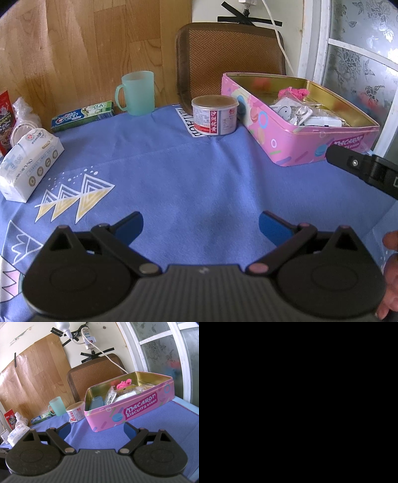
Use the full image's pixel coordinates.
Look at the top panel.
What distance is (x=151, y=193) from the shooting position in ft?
0.738

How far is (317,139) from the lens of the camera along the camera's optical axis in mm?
232

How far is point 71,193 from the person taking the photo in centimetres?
22.1

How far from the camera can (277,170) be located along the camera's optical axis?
0.255m

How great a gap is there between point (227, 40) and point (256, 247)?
51.1 centimetres

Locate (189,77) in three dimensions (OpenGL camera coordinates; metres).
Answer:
(-0.039, 0.258, -0.468)

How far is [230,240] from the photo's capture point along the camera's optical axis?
0.580 ft

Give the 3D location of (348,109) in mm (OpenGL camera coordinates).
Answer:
(384, 162, -357)

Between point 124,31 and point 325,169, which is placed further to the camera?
point 124,31

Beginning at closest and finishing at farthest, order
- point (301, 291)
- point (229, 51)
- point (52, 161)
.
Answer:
1. point (301, 291)
2. point (52, 161)
3. point (229, 51)

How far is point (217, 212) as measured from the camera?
0.202 meters

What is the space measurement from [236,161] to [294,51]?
568 mm

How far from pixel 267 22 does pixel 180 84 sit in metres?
0.365

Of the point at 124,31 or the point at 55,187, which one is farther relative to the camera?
the point at 124,31

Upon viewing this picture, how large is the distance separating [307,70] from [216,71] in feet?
1.211

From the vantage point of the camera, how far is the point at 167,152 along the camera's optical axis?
29.0 cm

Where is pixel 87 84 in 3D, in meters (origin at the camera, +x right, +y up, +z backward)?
(-0.332, 0.246, -0.410)

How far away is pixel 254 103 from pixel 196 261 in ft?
0.848

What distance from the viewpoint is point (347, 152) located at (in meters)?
0.120

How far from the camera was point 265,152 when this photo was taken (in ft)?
0.939

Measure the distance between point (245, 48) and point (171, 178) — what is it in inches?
17.83

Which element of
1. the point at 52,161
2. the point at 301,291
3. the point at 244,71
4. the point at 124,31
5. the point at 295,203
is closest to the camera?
the point at 301,291

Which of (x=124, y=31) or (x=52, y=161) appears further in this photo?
(x=124, y=31)
